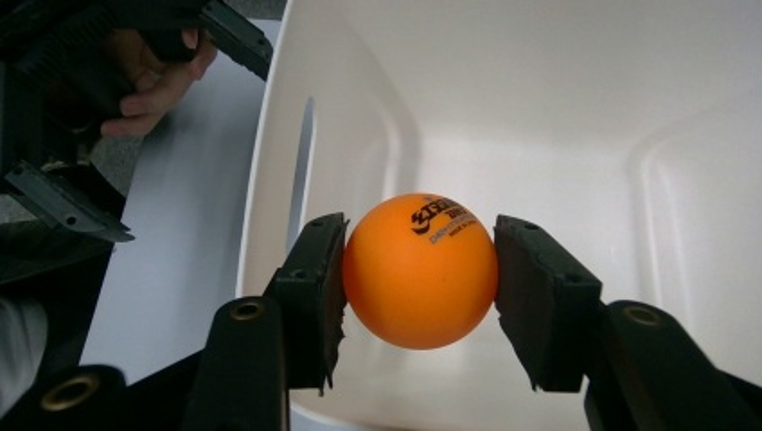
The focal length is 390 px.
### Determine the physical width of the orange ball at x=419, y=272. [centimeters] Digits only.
3.2

